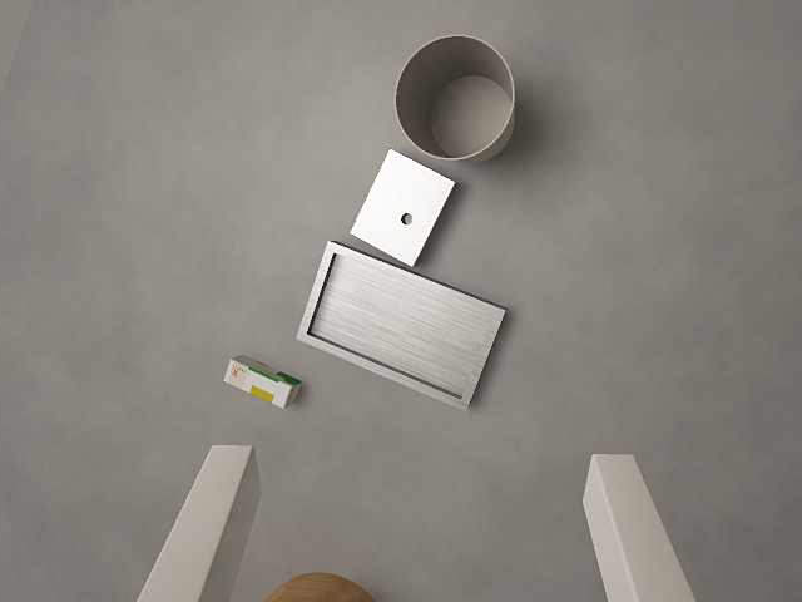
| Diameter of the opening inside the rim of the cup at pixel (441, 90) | 0.07 metres |
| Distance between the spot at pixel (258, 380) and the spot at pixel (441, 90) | 0.25 metres |
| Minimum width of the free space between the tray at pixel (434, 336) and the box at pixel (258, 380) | 0.03 metres |
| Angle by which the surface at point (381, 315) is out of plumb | 90 degrees |
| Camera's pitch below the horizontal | 74 degrees |
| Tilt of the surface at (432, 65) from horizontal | 85 degrees |
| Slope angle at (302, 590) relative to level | 88 degrees |
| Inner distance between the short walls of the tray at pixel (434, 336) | 0.13 metres |
